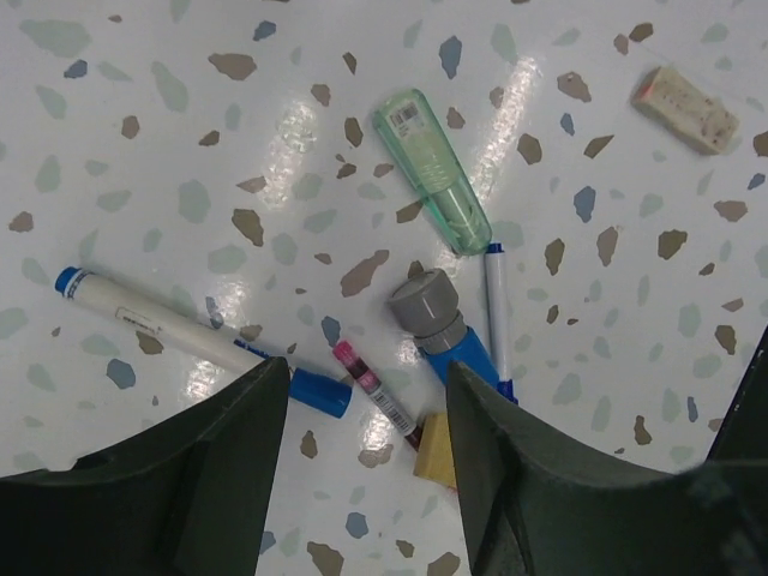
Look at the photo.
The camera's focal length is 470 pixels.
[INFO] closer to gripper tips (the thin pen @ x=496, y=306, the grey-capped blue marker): grey-capped blue marker
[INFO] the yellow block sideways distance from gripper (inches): right by 1
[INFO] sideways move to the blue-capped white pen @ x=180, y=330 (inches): left by 4
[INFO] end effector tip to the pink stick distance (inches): 4
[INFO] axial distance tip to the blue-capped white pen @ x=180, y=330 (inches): 2
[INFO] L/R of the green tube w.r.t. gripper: right
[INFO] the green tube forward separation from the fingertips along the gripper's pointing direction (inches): 4
